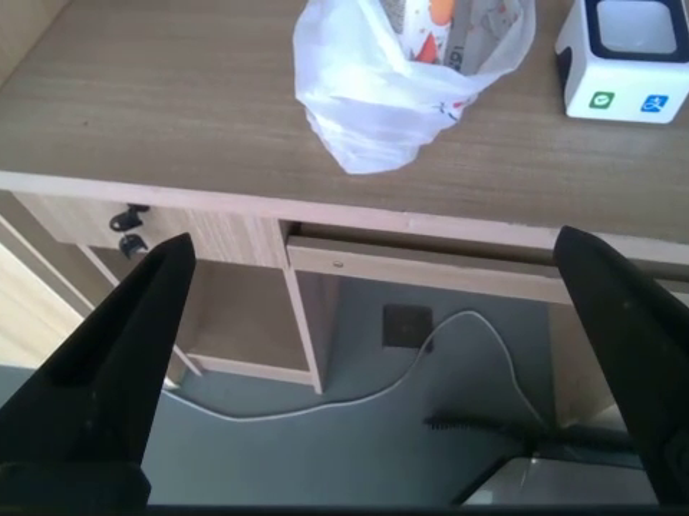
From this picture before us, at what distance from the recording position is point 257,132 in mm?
452

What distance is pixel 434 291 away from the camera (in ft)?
3.810

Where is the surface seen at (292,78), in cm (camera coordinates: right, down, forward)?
(-5.7, -19.2, 49.6)

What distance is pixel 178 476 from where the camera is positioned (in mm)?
938

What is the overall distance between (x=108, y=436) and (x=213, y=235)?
438 mm

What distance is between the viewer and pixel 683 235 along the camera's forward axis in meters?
0.394

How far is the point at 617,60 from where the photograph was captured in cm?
41.7

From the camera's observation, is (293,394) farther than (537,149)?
Yes

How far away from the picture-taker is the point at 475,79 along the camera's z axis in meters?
0.367

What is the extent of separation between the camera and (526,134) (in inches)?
17.94

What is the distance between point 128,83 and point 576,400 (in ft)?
2.997

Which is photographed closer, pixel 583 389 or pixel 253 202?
pixel 253 202

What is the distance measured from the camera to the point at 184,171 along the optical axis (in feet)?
1.396

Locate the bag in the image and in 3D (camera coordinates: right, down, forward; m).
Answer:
[371,99], at (0.019, -0.120, 0.356)

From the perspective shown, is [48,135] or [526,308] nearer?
[48,135]

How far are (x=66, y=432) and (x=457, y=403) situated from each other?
3.367ft

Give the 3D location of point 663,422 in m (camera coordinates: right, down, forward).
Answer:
(0.060, 0.031, 0.087)

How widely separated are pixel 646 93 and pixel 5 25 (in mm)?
656
